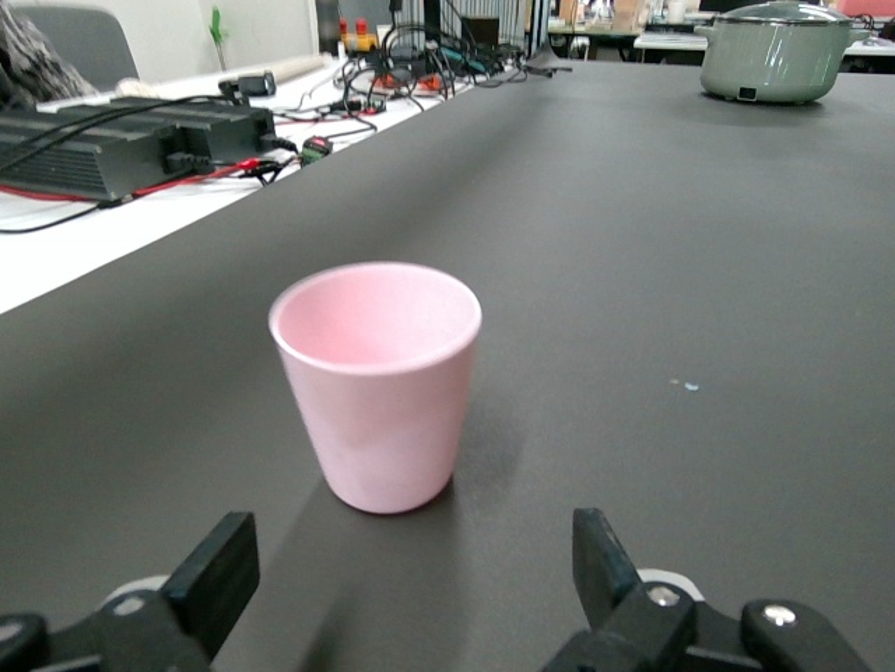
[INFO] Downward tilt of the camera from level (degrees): 33
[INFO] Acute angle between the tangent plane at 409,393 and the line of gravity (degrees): 8
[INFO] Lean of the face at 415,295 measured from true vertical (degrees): 10
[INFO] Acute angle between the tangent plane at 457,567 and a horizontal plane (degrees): 0
